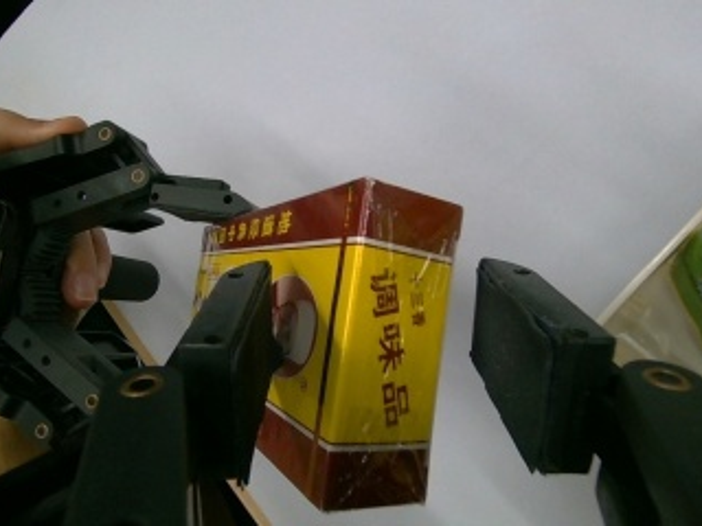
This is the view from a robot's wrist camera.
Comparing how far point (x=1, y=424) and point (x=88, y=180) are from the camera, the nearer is point (x=88, y=180).
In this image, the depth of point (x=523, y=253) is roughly 264 mm.
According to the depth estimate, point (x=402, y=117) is 306 mm from the camera.
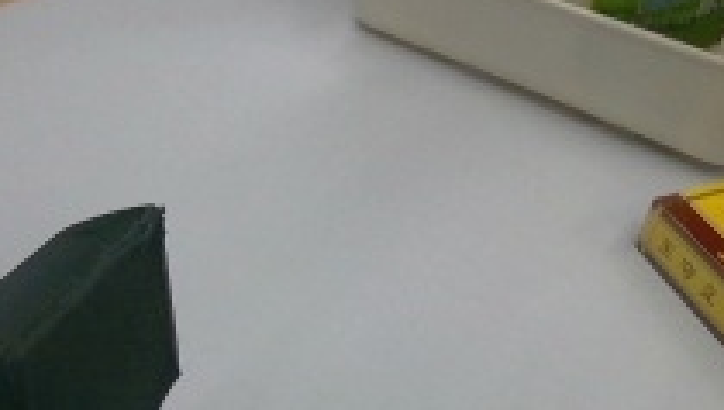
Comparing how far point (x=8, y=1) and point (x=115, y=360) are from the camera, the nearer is point (x=115, y=360).
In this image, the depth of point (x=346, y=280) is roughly 257 mm.
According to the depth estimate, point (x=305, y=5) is 416 mm from the camera.
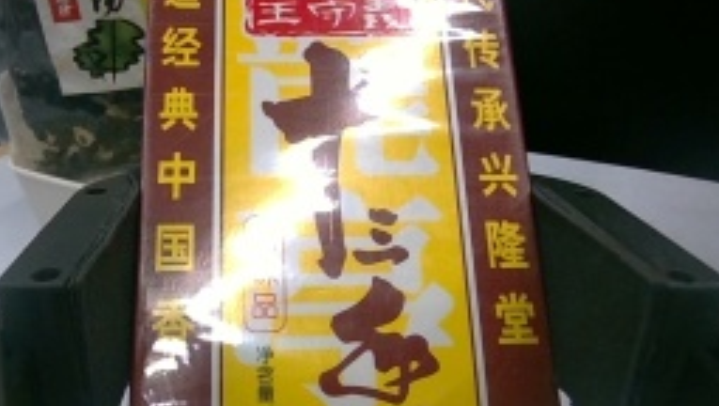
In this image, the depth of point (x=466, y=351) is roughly 80 mm.
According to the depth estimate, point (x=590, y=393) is 75 mm from the camera.
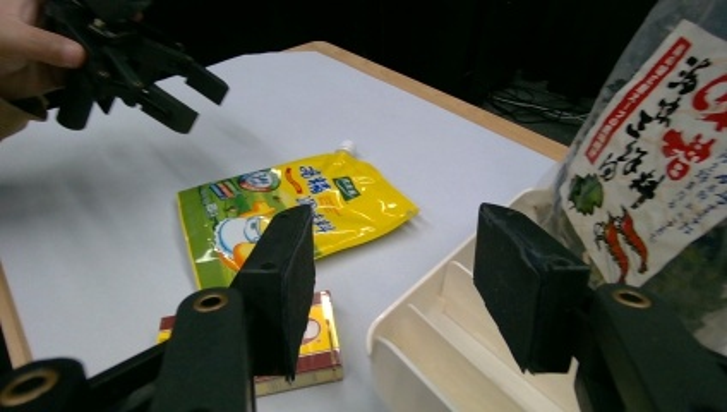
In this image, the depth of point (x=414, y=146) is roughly 461 mm.
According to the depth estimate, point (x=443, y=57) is 1646 mm from the camera.
